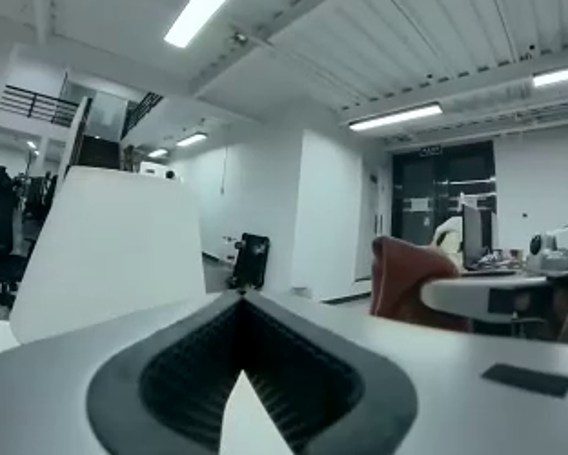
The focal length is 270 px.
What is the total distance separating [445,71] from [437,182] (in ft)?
6.462

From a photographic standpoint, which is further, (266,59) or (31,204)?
(31,204)

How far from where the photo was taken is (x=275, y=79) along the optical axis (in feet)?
9.784

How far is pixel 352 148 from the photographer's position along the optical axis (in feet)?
13.249

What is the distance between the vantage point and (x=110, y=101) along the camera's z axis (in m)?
4.541

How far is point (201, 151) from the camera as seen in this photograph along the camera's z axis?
507.1cm

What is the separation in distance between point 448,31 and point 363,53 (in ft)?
2.785

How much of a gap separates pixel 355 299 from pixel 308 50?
353.1 centimetres

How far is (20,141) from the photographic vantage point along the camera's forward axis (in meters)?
4.445

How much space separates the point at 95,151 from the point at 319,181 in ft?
15.557

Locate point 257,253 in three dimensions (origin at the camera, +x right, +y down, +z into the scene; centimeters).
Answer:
(-33.7, 34.9, 363.4)

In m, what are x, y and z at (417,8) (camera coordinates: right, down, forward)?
(1.171, -1.677, 1.710)

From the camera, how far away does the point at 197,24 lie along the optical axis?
154.1 centimetres

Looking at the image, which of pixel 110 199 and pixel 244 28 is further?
pixel 244 28

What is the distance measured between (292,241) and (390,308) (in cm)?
314.7

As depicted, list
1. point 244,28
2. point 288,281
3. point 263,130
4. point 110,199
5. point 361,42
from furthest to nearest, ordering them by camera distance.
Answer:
point 263,130
point 288,281
point 361,42
point 244,28
point 110,199

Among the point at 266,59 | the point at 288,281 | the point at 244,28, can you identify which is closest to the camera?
the point at 244,28

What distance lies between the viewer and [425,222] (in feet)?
14.117

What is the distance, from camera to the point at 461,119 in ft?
10.787

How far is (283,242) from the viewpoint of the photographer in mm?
3488

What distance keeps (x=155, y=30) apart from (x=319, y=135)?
7.916 feet

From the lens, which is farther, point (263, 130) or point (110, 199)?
point (263, 130)

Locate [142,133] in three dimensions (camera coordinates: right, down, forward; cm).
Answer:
(-272.8, -175.3, 464.5)
